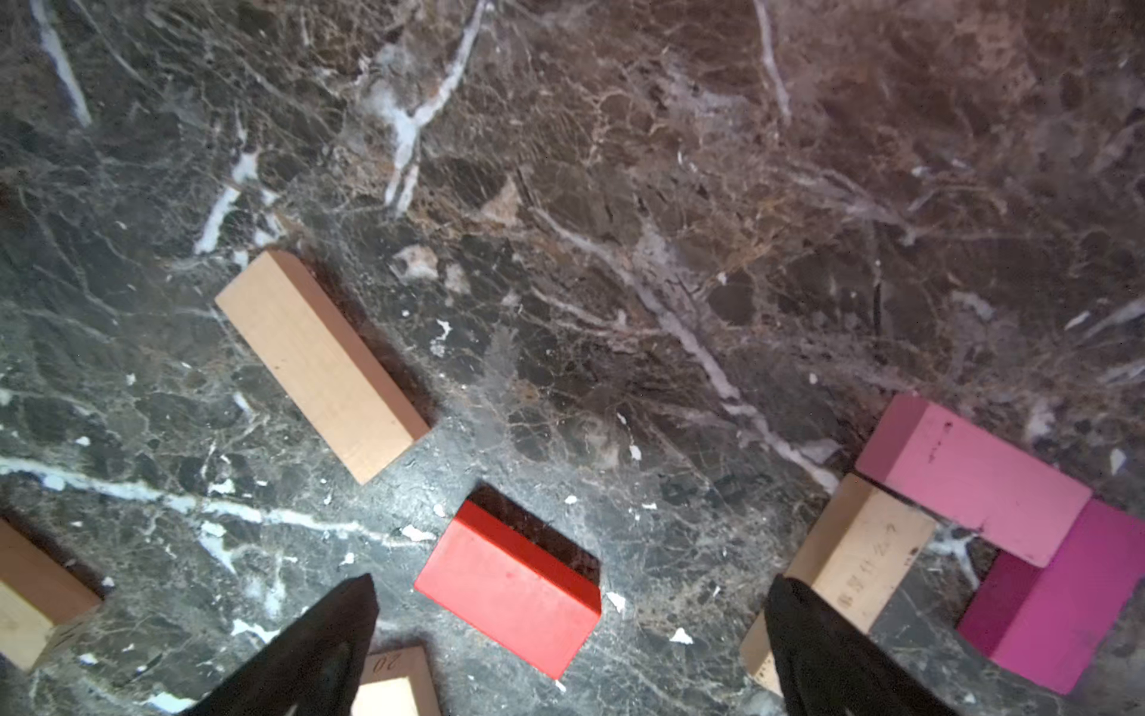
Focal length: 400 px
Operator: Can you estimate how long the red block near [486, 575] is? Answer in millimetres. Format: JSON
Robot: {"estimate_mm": 59}
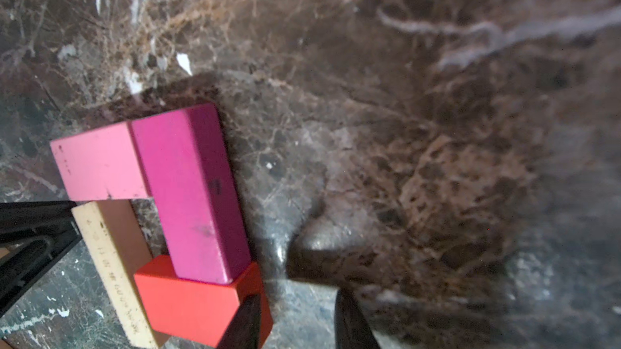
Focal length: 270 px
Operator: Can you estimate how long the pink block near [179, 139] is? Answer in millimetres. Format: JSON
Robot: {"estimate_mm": 59}
